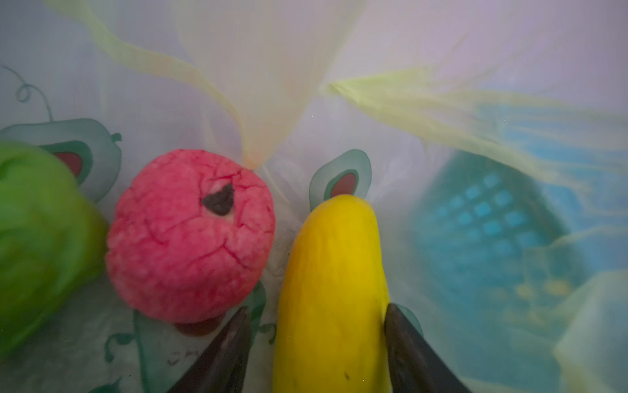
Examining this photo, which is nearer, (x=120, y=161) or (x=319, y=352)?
(x=319, y=352)

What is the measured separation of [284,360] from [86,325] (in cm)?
8.8

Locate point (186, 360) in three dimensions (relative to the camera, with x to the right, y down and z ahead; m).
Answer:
(-0.060, 0.074, 0.102)

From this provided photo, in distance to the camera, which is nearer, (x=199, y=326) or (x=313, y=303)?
(x=313, y=303)

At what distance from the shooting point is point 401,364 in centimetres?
7.6

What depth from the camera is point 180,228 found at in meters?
0.078

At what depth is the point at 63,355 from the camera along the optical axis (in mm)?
89

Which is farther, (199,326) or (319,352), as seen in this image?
(199,326)

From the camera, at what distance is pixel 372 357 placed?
77 mm

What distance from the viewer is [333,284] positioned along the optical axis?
8.3cm

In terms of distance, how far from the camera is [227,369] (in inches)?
2.78

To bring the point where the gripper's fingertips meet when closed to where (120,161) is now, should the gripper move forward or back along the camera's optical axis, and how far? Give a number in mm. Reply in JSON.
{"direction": "forward", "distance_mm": 32}

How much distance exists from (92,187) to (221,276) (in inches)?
3.76

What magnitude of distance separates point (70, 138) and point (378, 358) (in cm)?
18.4

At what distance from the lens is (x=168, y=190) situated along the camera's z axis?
0.082 metres

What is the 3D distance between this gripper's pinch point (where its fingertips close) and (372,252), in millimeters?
36

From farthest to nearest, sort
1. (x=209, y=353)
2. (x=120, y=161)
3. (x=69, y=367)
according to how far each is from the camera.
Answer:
(x=120, y=161) > (x=69, y=367) > (x=209, y=353)

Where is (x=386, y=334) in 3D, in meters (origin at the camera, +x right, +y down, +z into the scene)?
(0.028, 0.054, 0.088)

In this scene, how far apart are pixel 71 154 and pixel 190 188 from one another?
0.300ft

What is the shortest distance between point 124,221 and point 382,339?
102 mm

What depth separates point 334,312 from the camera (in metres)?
0.078

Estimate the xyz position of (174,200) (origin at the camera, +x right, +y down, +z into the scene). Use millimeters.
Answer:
(-52, 3, 81)

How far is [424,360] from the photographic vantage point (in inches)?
2.54

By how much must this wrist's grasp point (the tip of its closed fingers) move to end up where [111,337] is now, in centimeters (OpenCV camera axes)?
(-8.8, 0.9, 0.2)

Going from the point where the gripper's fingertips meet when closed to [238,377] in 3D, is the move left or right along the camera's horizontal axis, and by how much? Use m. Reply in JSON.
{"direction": "left", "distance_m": 0.028}

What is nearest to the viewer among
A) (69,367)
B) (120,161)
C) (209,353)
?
(209,353)

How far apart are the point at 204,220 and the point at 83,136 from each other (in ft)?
0.352
